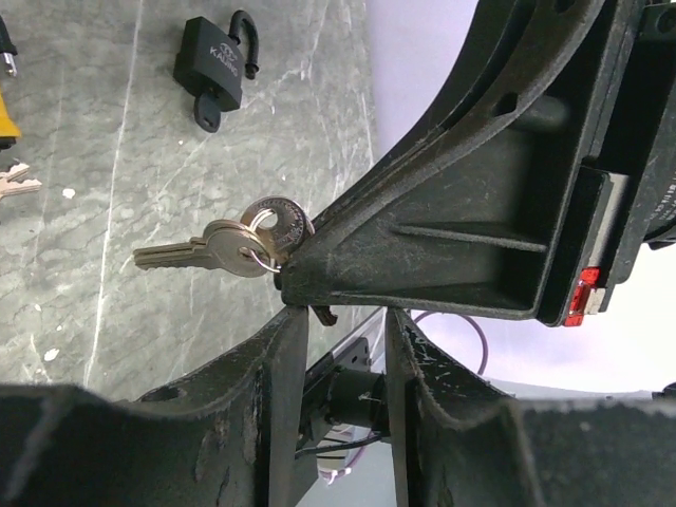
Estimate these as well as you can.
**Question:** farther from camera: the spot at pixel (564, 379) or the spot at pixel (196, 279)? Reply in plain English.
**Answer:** The spot at pixel (564, 379) is the farther one.

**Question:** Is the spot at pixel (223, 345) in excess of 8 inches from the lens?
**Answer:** Yes

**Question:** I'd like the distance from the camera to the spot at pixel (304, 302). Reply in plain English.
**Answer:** Close to 5 inches.

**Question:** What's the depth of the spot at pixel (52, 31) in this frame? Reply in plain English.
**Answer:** It's 11 inches away.

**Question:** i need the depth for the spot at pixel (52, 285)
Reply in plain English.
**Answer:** 11 inches, roughly.

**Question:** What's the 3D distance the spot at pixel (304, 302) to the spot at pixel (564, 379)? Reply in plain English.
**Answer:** About 27 inches.

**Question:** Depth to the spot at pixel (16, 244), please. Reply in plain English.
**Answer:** It's about 10 inches away.

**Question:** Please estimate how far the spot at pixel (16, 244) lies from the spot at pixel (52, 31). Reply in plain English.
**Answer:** Around 5 inches, point to point.

